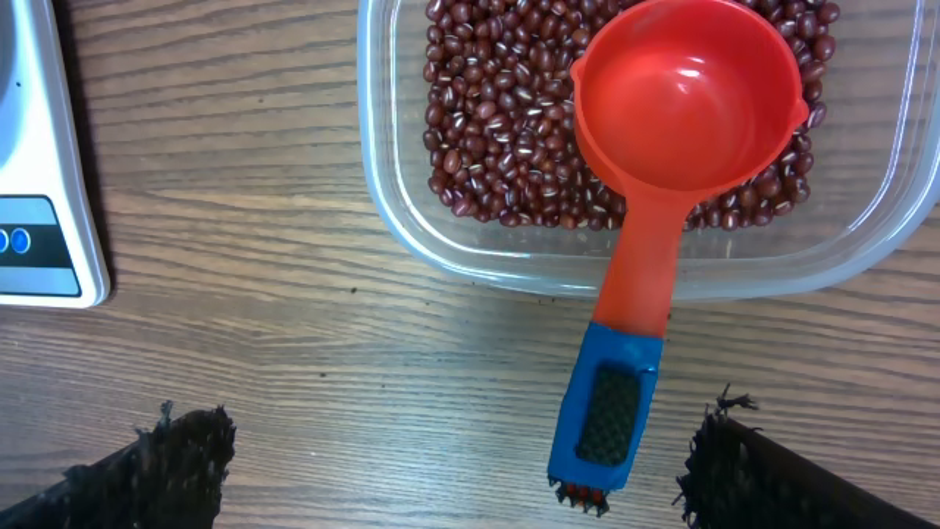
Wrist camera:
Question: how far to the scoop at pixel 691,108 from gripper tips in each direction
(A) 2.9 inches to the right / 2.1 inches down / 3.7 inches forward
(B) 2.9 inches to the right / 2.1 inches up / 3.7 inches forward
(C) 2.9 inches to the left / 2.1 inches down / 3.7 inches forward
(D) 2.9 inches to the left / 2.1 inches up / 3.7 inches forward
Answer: B

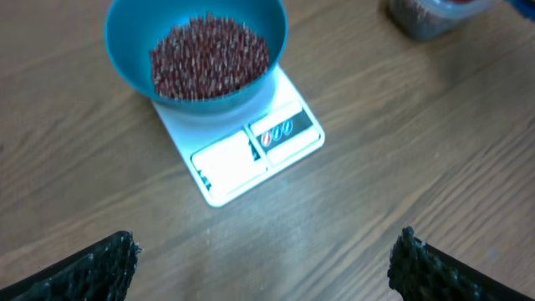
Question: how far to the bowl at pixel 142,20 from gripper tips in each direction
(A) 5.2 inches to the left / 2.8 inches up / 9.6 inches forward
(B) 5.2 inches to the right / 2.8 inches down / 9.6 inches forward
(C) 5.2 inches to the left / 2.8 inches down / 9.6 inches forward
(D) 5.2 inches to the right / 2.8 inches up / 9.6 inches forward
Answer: A

